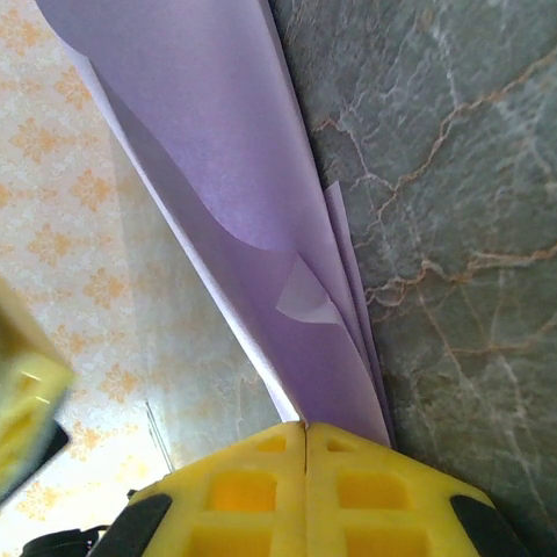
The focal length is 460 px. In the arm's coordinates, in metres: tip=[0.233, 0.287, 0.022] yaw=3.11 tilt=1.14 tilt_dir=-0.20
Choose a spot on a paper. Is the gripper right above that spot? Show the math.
Paper: at (187, 80)
Going straight down, the gripper lands at: (353, 432)
Gap right in the image ≈ -0.053 m
Gap up in the image ≈ 0.074 m
Image right, in the arm's axes = (cos(yaw), sin(yaw)) = (cos(3.11), sin(3.11)) = (-1.000, 0.032)
Image up, in the arm's axes = (-sin(yaw), cos(yaw)) = (-0.032, -1.000)
Move = gap right · image right + gap up · image up = -0.053 · (-1.000, 0.032) + 0.074 · (-0.032, -1.000) = (0.051, -0.076) m
Goal = tip + move = (0.233, 0.287) + (0.051, -0.076) = (0.284, 0.211) m
Distance to move = √(0.051² + (-0.076)²) = 0.092 m
Lined up (within 0.02 m)? 0.092 ≥ 0.02, so no
